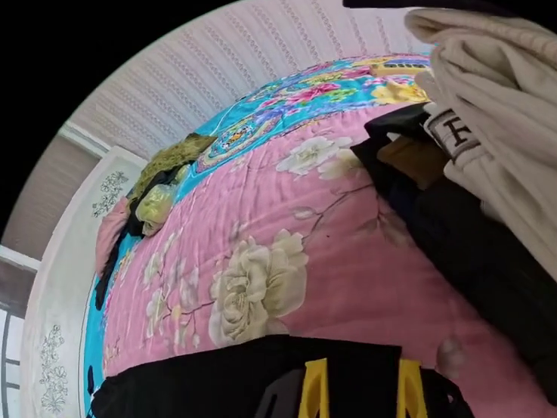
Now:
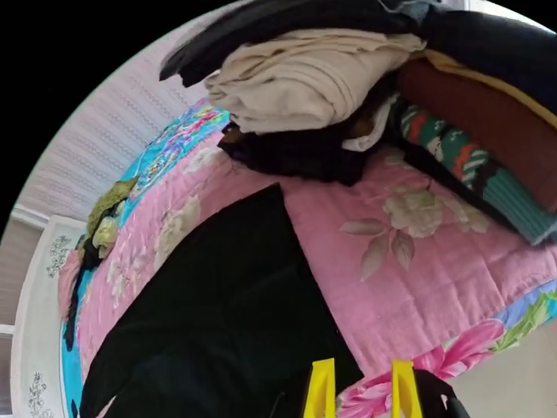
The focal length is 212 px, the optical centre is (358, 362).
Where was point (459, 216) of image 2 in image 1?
out of view
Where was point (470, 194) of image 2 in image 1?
out of view
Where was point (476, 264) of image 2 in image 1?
out of view
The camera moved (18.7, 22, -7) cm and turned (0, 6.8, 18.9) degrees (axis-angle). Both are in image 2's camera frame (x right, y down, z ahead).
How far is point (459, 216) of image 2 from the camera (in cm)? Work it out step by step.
Match in image 1: out of view, so can't triangulate
Depth by eye ≈ 20.2 cm
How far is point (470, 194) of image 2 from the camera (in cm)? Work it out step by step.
Match in image 1: out of view, so can't triangulate
Depth by eye ≈ 19.2 cm
